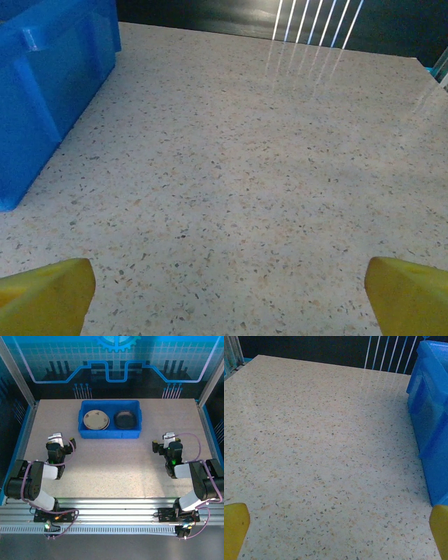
> Would the bin @ column 49, row 77 remain out ahead of the end effector after it moves 9.1 cm forward?
Yes
> Which one, up or down in the camera frame, makes the tool point straight at the bin @ column 49, row 77?
Up, toward the bin @ column 49, row 77.
> What's the sideways correction so the jaws line up with the bin @ column 49, row 77?
Looks like 12.4 cm to the left.
